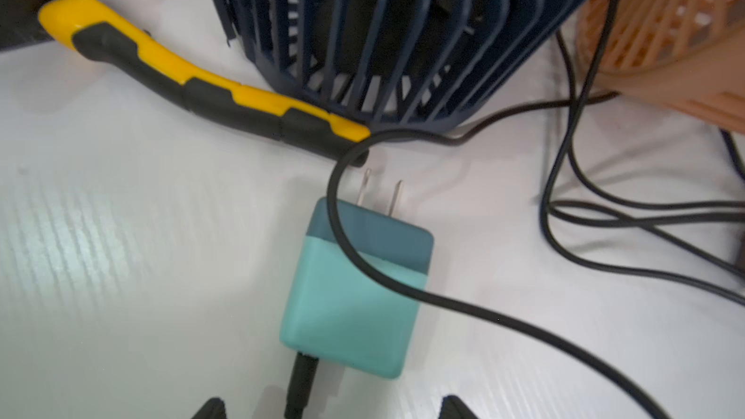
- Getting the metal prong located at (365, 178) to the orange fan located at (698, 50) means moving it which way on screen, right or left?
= right
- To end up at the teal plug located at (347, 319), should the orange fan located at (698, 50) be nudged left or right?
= left
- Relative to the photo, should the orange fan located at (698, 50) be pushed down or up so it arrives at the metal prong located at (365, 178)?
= down
